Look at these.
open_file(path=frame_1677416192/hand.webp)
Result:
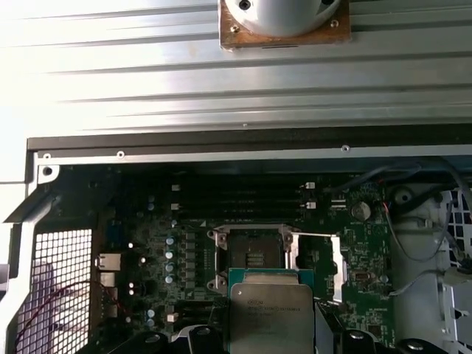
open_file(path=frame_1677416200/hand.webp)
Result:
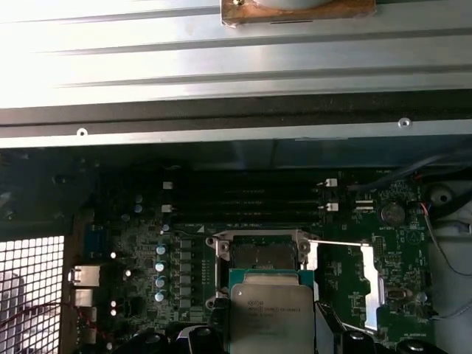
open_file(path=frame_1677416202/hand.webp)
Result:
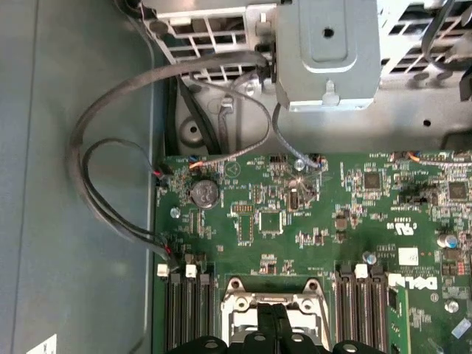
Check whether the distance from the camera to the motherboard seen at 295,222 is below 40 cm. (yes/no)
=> yes
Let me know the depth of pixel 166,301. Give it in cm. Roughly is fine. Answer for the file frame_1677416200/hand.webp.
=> The distance from the camera to pixel 166,301 is 26 cm.
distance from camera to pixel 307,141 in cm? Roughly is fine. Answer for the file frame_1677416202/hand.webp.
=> The picture puts pixel 307,141 at a depth of 23 cm.
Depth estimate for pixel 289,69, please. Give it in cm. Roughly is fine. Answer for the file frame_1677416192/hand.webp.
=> Pixel 289,69 sits 36 cm from the camera.
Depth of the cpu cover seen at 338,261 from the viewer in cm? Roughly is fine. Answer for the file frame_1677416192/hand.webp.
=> The z-distance from the camera to the cpu cover seen at 338,261 is 25 cm.
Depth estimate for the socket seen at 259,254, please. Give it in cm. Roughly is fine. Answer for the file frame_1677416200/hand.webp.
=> Along the camera's viewing axis, the socket seen at 259,254 is 26 cm out.
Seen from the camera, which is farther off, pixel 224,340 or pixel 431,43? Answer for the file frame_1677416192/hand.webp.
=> From the camera's viewpoint, the farther of pixel 224,340 and pixel 431,43 is pixel 431,43.
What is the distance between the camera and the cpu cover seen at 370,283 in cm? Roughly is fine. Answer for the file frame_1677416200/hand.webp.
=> The distance from the camera to the cpu cover seen at 370,283 comes out to 20 cm.
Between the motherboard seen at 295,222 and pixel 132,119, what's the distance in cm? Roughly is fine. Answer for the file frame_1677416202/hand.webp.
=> The estimated distance from pixel 132,119 to the motherboard seen at 295,222 is 14 cm.
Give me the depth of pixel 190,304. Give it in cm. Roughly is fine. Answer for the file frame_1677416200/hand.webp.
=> Relative to the camera, pixel 190,304 sits at a depth of 25 cm.
